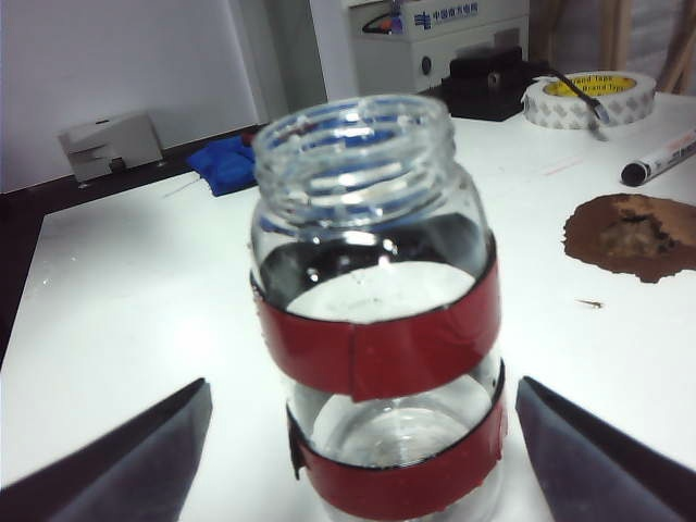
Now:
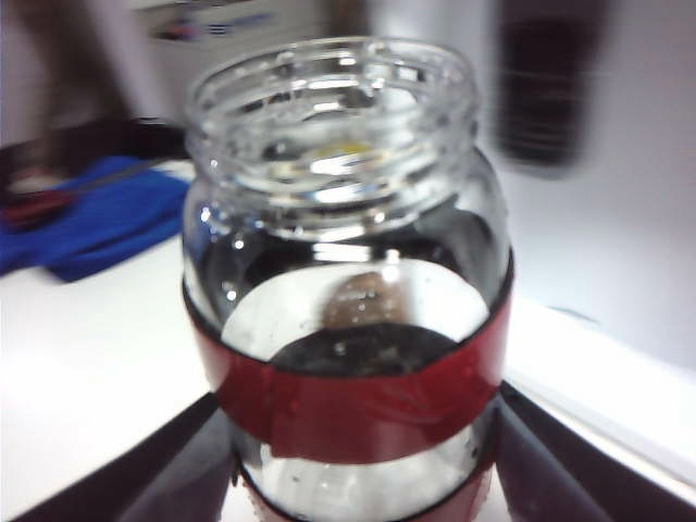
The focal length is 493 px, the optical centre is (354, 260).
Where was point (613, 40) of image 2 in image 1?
out of view
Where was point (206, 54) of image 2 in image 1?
[408, 46]
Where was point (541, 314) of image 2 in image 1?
out of view
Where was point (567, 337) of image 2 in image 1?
out of view
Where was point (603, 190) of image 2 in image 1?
out of view
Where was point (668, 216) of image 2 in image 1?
out of view
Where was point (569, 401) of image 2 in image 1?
out of view
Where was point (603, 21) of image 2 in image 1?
out of view
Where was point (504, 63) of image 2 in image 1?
out of view
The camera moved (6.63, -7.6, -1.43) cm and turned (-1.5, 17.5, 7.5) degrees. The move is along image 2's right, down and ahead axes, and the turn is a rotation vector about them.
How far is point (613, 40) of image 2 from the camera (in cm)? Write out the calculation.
Same point in image 1: out of view, so can't triangulate
Depth ≈ 16.1 cm
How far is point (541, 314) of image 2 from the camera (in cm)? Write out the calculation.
Same point in image 1: out of view, so can't triangulate
Depth ≈ 29.4 cm
